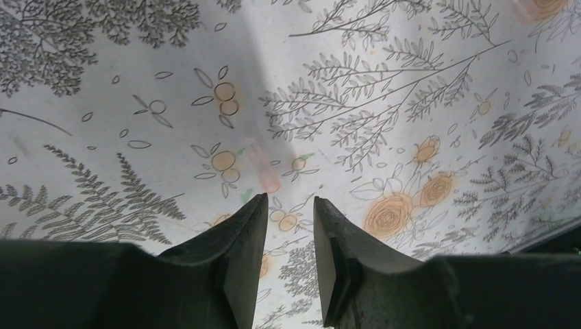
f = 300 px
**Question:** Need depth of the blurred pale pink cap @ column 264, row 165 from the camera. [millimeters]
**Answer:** roughly 166 millimeters

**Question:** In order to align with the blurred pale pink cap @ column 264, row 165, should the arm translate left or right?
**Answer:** left

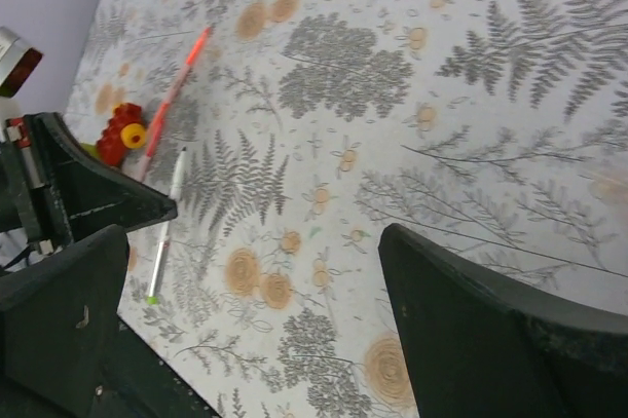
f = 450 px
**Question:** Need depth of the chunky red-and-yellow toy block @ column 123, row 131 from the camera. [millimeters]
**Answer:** roughly 504 millimeters

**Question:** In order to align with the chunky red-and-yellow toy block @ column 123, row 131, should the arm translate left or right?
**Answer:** left

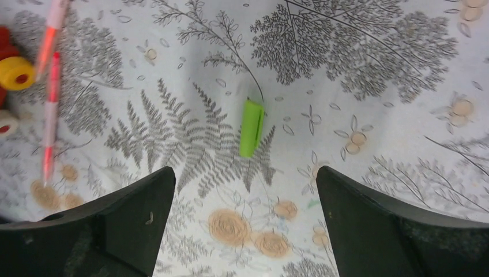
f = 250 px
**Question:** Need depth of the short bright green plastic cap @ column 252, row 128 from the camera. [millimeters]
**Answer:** roughly 181 millimeters

